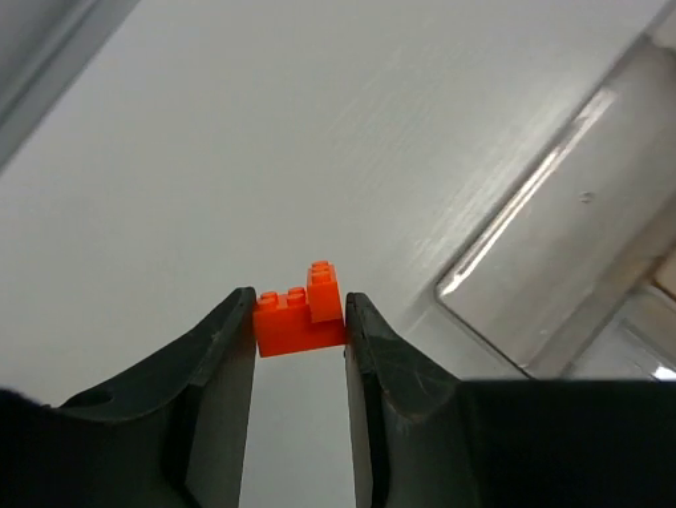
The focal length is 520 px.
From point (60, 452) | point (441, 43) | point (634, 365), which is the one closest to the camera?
point (60, 452)

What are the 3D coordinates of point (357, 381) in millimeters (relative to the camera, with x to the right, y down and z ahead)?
(4, 23, 96)

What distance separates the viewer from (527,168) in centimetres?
32.5

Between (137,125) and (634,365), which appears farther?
(137,125)

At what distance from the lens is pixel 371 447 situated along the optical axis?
0.241ft

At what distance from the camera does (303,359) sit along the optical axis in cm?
32.8

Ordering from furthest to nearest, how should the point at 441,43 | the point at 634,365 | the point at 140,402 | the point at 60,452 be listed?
1. the point at 441,43
2. the point at 634,365
3. the point at 140,402
4. the point at 60,452

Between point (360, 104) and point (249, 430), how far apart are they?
0.220 m

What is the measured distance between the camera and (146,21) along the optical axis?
1.164 ft

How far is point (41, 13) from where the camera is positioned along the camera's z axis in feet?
1.192

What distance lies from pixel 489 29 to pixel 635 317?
20.0 cm

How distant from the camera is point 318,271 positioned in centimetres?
13.8

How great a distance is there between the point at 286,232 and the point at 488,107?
151 millimetres

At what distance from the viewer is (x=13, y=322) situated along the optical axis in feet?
1.133

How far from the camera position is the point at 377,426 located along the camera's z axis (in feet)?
0.212

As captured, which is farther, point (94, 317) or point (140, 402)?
point (94, 317)

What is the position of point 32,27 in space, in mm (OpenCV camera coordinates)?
(-222, -165, 364)

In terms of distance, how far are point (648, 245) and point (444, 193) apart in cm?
12.5

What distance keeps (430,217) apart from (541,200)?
2.68 inches

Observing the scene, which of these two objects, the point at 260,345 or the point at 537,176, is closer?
the point at 260,345

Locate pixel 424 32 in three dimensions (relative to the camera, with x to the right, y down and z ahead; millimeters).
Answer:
(56, -145, 338)

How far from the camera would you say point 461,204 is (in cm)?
32.7

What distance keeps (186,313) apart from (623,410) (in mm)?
325
